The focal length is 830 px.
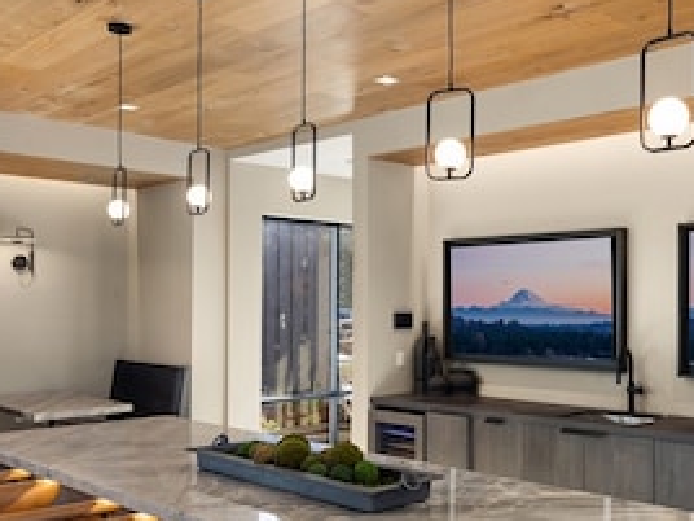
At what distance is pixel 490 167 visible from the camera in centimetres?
590

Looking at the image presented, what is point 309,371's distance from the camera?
8150mm

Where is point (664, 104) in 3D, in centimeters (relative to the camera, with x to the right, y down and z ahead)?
(87, -42, 218)

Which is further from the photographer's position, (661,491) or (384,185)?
(384,185)

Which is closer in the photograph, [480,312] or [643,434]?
[643,434]

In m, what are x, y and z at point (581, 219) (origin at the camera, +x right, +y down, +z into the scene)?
(1.56, -0.27, 5.33)

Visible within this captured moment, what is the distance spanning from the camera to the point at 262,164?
7430 millimetres

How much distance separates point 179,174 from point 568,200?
3336mm

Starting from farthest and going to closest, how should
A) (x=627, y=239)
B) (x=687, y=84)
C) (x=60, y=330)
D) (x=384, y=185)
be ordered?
(x=60, y=330) → (x=384, y=185) → (x=627, y=239) → (x=687, y=84)

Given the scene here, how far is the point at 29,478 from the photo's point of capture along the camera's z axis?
346 centimetres

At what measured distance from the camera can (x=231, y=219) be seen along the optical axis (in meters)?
7.30

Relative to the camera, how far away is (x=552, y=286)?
5.41 meters

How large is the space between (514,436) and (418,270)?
1741 mm

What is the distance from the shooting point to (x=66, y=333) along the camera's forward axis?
754cm

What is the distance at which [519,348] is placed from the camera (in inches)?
220

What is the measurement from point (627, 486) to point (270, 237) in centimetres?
436

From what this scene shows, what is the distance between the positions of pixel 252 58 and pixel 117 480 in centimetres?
251

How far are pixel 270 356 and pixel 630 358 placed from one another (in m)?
3.78

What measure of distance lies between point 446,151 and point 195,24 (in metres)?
1.71

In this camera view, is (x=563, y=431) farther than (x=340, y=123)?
No

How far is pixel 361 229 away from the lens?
5.94 metres

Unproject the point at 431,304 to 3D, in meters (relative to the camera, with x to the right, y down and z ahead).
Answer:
(0.65, 0.34, 6.23)

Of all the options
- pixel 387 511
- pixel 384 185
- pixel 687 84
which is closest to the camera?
pixel 387 511
